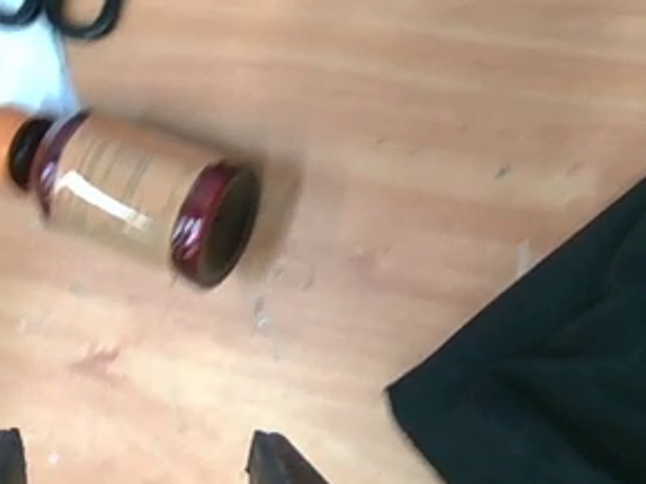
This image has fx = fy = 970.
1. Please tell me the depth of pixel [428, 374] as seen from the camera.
314mm.
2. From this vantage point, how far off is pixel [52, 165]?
318mm.
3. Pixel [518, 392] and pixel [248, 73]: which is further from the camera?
Pixel [248, 73].
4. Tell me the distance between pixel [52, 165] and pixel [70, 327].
77mm.
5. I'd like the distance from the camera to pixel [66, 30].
360mm.
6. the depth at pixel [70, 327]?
367mm.
